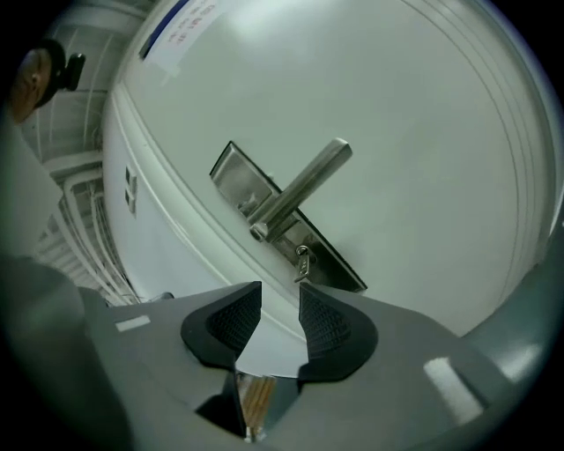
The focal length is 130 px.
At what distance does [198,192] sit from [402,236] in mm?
341

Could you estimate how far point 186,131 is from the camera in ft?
0.597

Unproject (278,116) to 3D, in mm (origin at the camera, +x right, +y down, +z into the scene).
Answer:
(-4, -134, 142)

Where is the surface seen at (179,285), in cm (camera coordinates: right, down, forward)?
(-42.1, 26.0, 43.4)

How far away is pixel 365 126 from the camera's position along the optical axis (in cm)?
12.0

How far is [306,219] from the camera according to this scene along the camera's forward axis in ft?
0.587

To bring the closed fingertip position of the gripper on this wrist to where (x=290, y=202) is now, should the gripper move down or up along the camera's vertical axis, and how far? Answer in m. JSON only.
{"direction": "up", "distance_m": 0.072}

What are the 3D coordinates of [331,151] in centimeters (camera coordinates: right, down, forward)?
(3.8, -5.4, 9.0)

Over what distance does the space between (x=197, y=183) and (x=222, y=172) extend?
69 mm

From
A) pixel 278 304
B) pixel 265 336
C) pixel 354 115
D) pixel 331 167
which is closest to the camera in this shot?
pixel 331 167

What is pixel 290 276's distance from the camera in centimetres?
23.1

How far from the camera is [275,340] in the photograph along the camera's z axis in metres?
0.325

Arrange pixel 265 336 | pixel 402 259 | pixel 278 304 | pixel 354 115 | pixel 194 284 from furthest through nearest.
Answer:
1. pixel 194 284
2. pixel 265 336
3. pixel 278 304
4. pixel 402 259
5. pixel 354 115

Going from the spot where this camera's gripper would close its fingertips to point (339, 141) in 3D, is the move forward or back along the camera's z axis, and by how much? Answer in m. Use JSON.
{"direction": "back", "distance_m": 0.019}

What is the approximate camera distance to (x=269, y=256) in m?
0.226

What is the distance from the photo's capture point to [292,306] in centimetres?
26.0

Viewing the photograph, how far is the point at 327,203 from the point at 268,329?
1.189 feet

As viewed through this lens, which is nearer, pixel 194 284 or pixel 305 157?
pixel 305 157

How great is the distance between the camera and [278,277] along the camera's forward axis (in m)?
0.240

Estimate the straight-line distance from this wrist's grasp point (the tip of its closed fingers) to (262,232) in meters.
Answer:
0.053

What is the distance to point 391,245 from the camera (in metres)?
0.159

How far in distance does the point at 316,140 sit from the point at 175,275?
597mm

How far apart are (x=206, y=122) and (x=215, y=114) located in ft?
0.069

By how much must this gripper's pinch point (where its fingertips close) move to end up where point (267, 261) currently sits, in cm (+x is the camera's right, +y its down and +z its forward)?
(-1.9, 1.6, 12.5)

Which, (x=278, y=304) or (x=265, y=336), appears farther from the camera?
(x=265, y=336)

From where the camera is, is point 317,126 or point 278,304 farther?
point 278,304

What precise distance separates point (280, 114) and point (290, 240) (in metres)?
0.171
